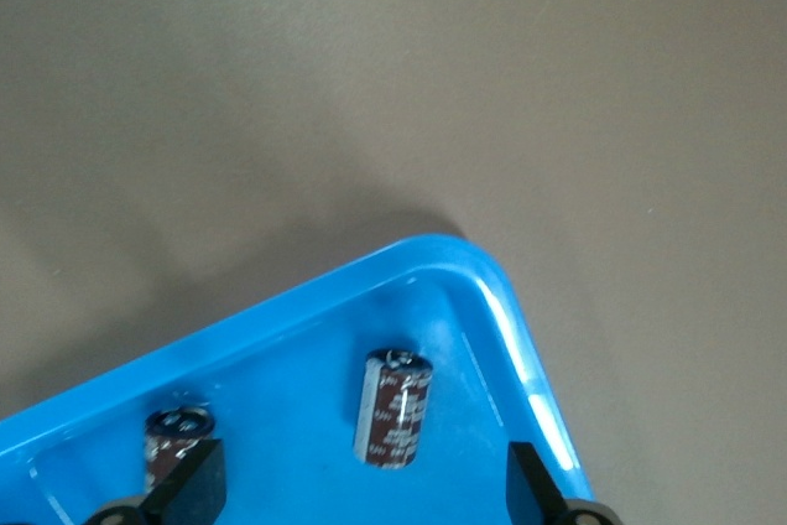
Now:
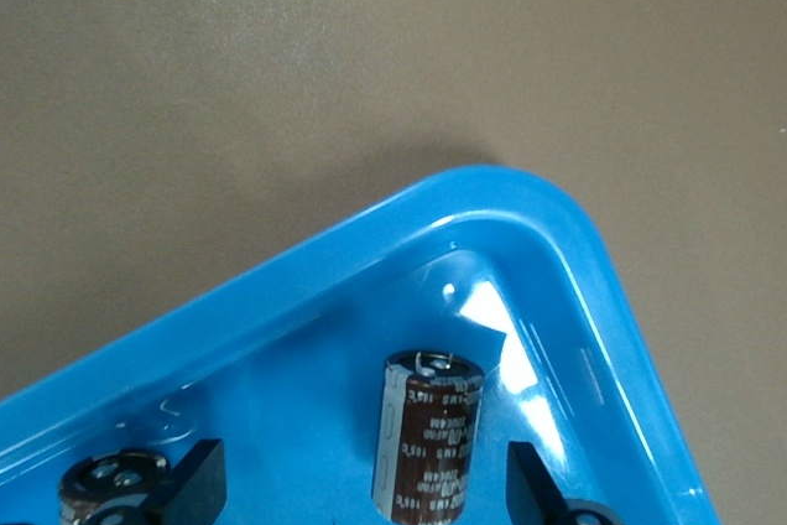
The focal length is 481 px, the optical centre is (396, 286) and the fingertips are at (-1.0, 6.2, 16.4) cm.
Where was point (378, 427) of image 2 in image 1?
[359, 399]
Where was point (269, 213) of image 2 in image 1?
[291, 250]
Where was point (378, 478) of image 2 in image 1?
[358, 433]
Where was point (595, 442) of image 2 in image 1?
[505, 413]
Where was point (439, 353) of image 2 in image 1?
[404, 351]
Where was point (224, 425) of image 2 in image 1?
[251, 394]
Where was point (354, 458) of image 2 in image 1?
[342, 418]
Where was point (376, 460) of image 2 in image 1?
[357, 421]
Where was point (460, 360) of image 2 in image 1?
[417, 357]
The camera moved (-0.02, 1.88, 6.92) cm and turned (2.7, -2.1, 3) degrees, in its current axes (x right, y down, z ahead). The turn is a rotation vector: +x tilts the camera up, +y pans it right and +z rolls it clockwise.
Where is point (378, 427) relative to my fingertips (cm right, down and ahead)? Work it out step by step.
Same point in image 1: (359, 399)
Lens distortion: small
With the camera's turn undone = (359, 399) rotated by (-2.7, 2.1, -3) degrees = (383, 424)
Parallax in x = 383 - 378 = 5 px, too small to triangulate
Depth by eye ≈ 15.1 cm
Right of the camera = (x - centre x) * depth / focal length = (378 - 396) * 15.1 / 481 = -0.6 cm
Down from the camera = (y - centre y) * depth / focal length = (427 - 286) * 15.1 / 481 = 4.4 cm
Offset = (right, down, depth) - fingertips = (-0.6, 4.4, 15.1) - (-1.0, 6.2, 16.4) = (0.4, -1.8, -1.3) cm
If I closed now, would that point be between the fingertips? no
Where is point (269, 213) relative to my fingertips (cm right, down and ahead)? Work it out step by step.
Same point in image 1: (291, 250)
Lens distortion: small
With the camera's turn undone = (291, 250) rotated by (-2.7, 2.1, -3) degrees = (308, 278)
Parallax in y = 278 - 213 = 65 px
Pixels from centre = 278 - 286 = -8 px
Depth = (focal length * move down - pixels from centre * move ahead) / parallax = (481 * 1.88 - (-8) * 6.92) / 65 = (904.28 - (-55.36)) / 65 = 959.64 / 65 = 14.8 cm
Right of the camera = (x - centre x) * depth / focal length = (269 - 396) * 14.8 / 481 = -3.9 cm
Down from the camera = (y - centre y) * depth / focal length = (213 - 286) * 14.8 / 481 = -2.2 cm
Offset = (right, down, depth) - fingertips = (-3.9, -2.2, 14.8) - (-1.0, 6.2, 16.4) = (-2.9, -8.4, -1.6) cm
If I closed now, would that point be between the fingertips? no
